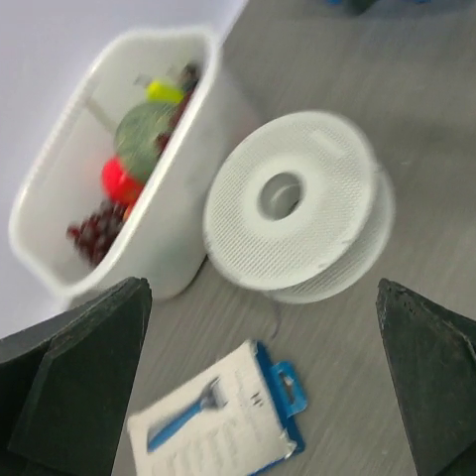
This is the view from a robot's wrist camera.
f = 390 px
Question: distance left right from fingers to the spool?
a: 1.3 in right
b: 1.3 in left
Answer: a

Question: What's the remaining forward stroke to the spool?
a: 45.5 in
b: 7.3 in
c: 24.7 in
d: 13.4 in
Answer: b

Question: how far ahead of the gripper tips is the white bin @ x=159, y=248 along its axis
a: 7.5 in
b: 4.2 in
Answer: a

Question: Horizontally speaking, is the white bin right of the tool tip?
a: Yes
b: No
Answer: b

